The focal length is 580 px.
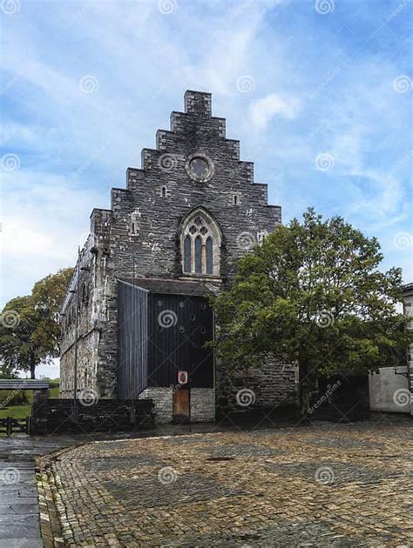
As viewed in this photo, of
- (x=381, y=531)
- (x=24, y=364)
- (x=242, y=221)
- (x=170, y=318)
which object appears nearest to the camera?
(x=381, y=531)

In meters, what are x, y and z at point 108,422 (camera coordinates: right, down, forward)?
(-3.76, 5.70, 22.27)

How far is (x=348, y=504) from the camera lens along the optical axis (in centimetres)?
818

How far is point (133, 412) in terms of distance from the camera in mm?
22703

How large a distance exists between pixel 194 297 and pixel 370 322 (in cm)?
785

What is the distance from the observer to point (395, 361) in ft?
88.3

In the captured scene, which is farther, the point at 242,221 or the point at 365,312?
the point at 242,221

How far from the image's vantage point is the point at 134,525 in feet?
24.5

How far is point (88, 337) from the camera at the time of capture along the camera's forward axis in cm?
2930

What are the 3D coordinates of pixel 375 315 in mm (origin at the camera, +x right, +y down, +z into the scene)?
(6619, 1625, 22766)

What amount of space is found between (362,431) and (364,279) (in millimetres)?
6266

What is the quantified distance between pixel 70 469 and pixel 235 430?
420 inches

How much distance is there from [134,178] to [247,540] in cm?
2397

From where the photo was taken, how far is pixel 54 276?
52344 mm

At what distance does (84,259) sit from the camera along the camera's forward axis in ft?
104

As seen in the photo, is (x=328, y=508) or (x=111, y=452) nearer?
(x=328, y=508)

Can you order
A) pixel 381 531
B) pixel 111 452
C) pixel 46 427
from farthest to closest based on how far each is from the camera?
pixel 46 427 → pixel 111 452 → pixel 381 531

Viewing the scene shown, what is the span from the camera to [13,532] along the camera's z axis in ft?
23.6

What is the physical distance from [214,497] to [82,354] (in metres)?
23.7

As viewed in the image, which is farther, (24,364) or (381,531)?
(24,364)

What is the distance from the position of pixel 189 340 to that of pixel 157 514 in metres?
17.8

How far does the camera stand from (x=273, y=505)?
829 cm

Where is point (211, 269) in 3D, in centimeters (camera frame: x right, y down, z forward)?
(25, -25, 3011)
